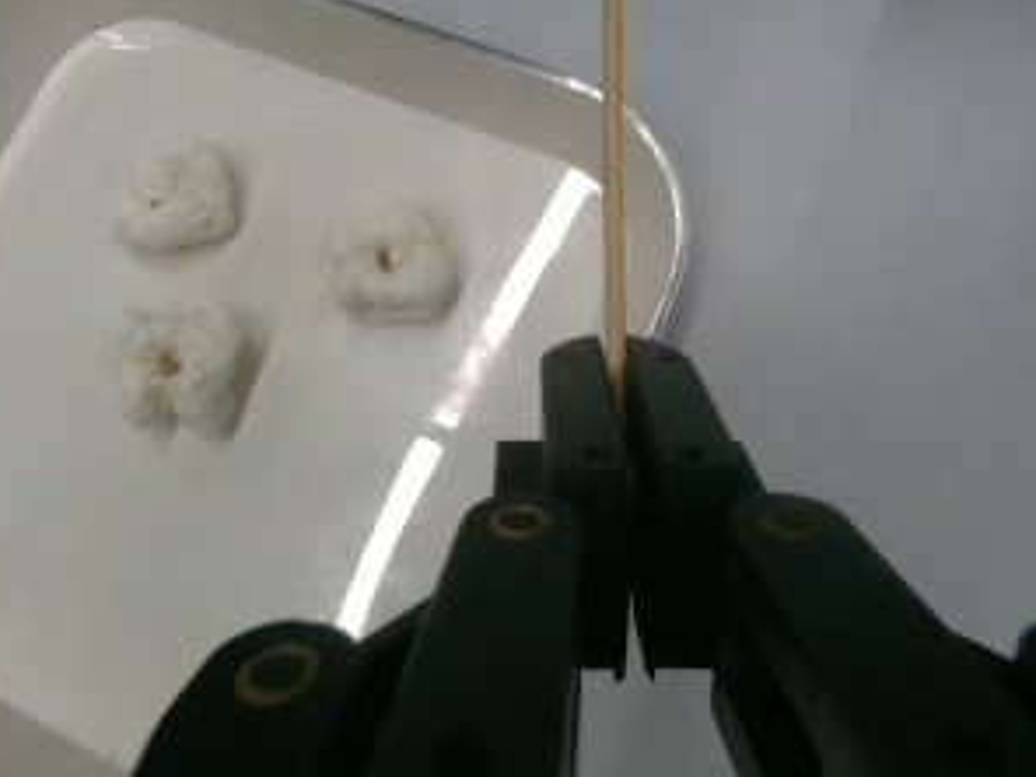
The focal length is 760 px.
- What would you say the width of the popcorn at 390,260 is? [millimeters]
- Roughly 22 mm.
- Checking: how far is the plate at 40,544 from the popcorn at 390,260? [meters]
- Roughly 0.086 m.
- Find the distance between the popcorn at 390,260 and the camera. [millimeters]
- Roughly 141 mm.
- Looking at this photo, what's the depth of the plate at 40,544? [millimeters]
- Roughly 143 mm.
